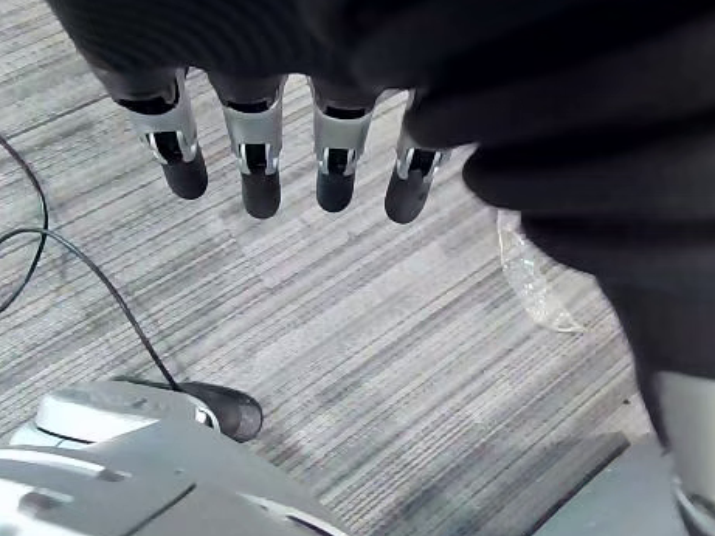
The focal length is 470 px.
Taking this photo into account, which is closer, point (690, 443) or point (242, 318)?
point (690, 443)

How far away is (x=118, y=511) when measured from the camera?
0.164 meters

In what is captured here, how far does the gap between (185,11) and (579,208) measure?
0.070m

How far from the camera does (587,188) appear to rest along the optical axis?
0.205ft

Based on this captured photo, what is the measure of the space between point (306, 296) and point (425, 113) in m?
0.527

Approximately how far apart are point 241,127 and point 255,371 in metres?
0.461

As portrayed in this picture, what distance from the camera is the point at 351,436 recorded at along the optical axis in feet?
1.925

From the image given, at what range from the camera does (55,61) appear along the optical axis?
1.795ft

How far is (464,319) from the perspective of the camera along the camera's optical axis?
2.122ft

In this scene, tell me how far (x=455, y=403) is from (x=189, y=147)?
1.829 ft

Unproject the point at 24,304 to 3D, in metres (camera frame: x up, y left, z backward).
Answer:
(-0.040, 0.366, -0.507)

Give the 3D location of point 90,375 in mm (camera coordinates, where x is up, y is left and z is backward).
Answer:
(-120, 298, -516)

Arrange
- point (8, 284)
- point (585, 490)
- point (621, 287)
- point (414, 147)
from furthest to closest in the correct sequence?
point (585, 490)
point (8, 284)
point (414, 147)
point (621, 287)

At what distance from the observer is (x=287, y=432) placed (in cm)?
56.7

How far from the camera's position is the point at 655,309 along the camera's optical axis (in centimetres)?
6.7

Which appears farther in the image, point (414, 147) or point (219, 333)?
point (219, 333)

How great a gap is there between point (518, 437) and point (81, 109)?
694 mm

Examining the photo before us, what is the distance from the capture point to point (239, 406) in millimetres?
525

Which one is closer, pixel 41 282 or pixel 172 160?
pixel 172 160

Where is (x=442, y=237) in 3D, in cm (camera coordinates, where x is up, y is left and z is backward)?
(4.2, -11.8, -65.5)

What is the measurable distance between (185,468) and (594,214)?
0.680 ft

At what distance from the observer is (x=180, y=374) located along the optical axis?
0.543 metres

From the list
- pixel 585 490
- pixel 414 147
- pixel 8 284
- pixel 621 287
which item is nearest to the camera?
pixel 621 287
